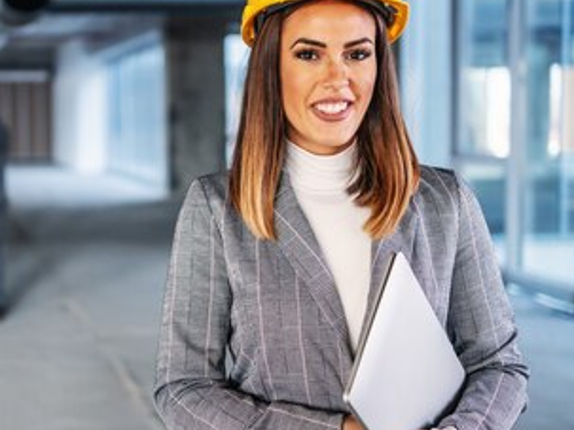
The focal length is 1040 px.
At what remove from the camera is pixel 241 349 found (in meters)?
1.43

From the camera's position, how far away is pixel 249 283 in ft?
4.59

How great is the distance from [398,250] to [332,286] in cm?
11

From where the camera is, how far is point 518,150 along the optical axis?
9.06 meters

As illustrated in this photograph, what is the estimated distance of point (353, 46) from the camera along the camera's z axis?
1.43m

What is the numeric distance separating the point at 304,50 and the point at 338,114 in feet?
0.32

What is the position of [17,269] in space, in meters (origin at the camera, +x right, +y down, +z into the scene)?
(-2.56, 0.53, 9.71)

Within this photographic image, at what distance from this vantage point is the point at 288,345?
1.39 m

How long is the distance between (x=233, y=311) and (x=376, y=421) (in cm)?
26

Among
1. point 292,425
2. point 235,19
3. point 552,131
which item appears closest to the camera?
point 292,425

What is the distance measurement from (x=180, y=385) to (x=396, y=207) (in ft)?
1.24

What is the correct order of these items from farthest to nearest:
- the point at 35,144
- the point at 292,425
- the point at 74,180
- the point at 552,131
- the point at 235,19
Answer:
the point at 35,144, the point at 74,180, the point at 235,19, the point at 552,131, the point at 292,425

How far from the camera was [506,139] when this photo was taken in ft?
30.5

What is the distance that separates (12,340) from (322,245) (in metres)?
5.71

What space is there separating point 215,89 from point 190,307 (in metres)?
17.3

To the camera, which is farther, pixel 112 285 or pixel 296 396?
pixel 112 285

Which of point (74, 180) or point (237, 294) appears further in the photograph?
point (74, 180)

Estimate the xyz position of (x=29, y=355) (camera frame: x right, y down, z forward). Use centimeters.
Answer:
(-160, 88, 635)

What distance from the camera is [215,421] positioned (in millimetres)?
1358

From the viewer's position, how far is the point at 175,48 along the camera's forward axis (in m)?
18.3

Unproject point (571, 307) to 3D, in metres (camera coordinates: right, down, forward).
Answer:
(2.14, 0.70, 8.17)

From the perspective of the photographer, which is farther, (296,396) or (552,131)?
(552,131)

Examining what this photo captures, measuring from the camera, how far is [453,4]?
9.94 m
